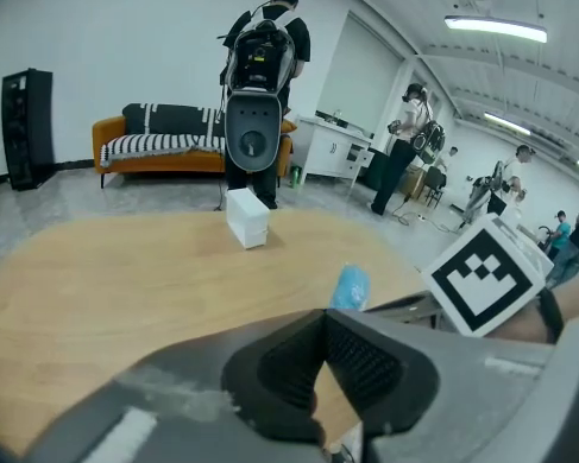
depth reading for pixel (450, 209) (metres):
3.4
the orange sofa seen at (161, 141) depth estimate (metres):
1.2
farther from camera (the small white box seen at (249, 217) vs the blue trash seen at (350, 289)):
small white box
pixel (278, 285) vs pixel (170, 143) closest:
pixel (278, 285)
